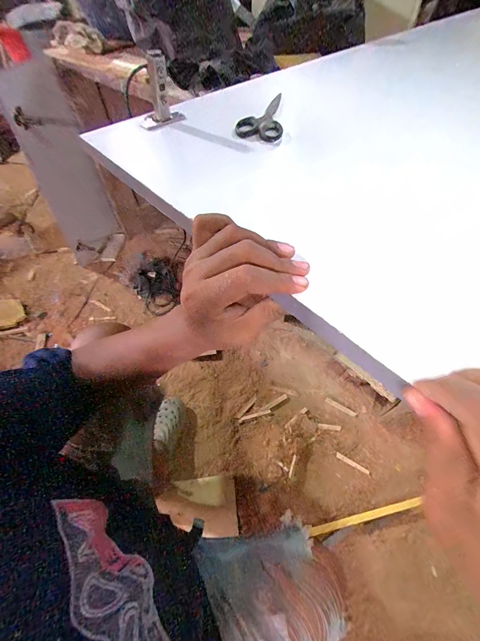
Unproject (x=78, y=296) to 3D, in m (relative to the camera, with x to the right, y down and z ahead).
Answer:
(-0.719, -0.106, 1.239)

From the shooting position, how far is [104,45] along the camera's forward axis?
0.695 meters

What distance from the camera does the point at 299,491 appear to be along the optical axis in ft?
2.588

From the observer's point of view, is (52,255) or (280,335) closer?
(280,335)

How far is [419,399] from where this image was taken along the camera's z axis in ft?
0.565

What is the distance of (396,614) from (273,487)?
36.6cm

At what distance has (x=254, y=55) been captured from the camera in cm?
67.6

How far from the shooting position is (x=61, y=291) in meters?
1.269

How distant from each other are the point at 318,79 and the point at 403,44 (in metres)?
0.312

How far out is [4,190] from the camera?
1.816 m

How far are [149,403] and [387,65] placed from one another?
963 mm

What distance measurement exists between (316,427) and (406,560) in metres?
0.367

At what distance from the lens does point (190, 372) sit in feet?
3.360

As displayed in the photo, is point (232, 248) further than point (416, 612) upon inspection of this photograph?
No

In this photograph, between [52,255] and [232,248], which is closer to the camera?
[232,248]

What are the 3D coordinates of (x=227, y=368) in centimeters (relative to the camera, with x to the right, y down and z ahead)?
(-4.5, 17.8, 103.4)

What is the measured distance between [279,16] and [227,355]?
0.931 m

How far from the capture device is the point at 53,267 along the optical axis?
1333 mm

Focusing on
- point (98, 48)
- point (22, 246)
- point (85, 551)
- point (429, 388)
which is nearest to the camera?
point (429, 388)

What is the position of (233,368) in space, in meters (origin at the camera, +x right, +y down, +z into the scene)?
(-0.023, 0.179, 1.030)

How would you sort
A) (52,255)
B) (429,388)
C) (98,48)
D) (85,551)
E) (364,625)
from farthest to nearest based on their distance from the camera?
(52,255)
(98,48)
(364,625)
(85,551)
(429,388)

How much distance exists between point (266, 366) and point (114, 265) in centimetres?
94.3

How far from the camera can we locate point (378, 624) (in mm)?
636
